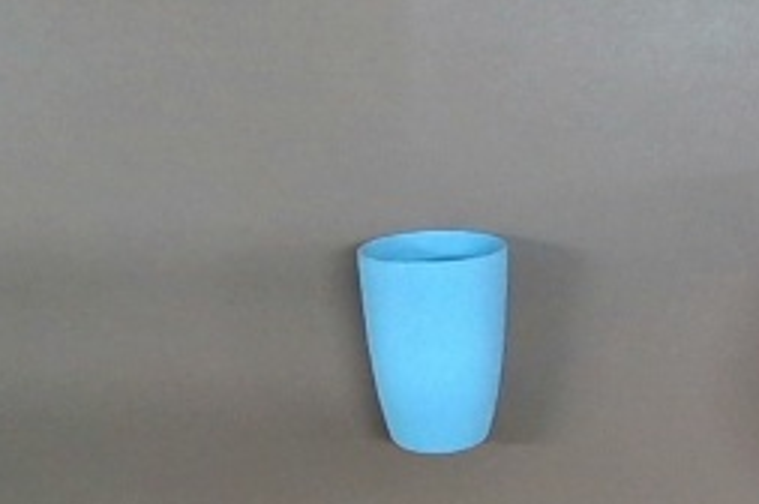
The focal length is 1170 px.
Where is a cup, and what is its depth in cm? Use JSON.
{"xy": [430, 283], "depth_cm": 58.3}
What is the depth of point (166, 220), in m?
0.642
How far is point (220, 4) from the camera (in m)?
0.625
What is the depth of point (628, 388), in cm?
65.4
